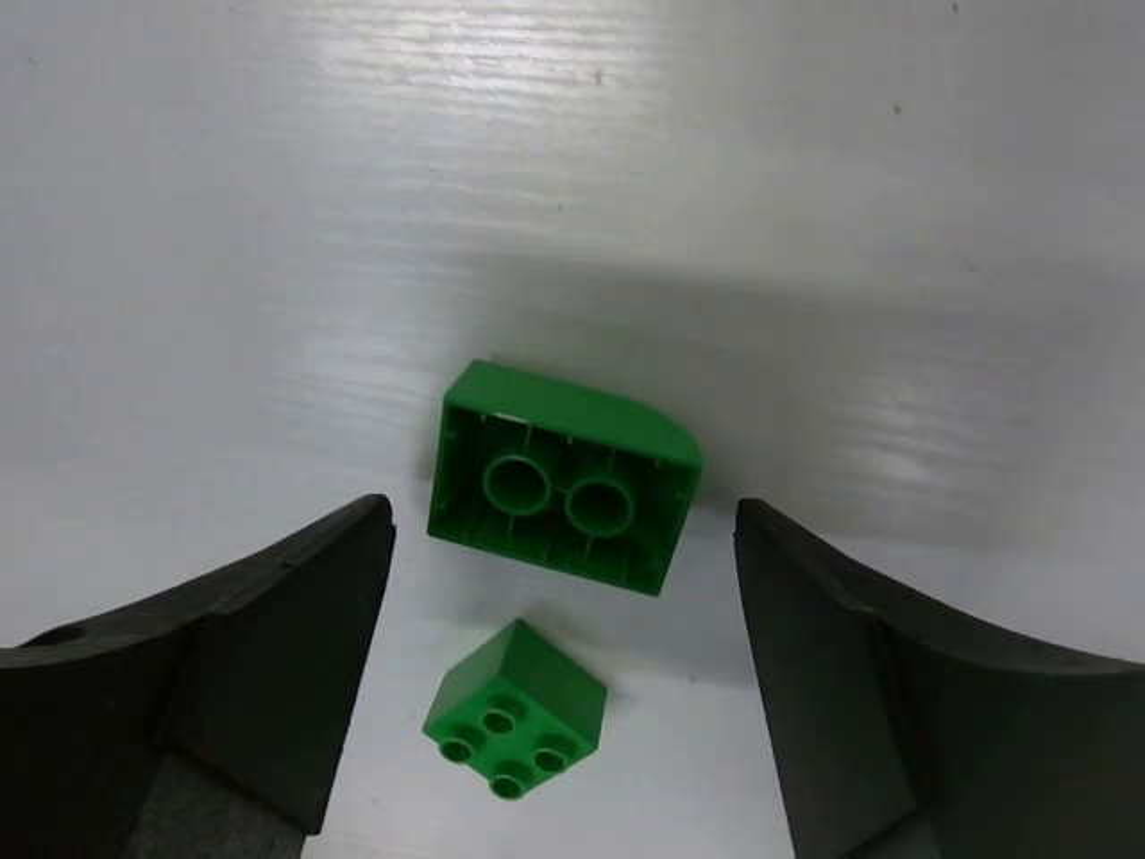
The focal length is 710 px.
Query: For a 2cm opening, is the small green brick seen at 519,711 narrow enough? Return JSON.
Result: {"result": false}
Query: How wide does the green lego seen at 562,475 measure? Give it in cm. Return JSON.
Result: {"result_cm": 4.6}
Query: i need the depth for the green lego seen at 562,475
Give it in cm. Return JSON.
Result: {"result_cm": 13.3}
Query: In this picture, how far from the camera is the small green brick seen at 519,711? Give it in cm. Return JSON.
Result: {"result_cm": 16.1}
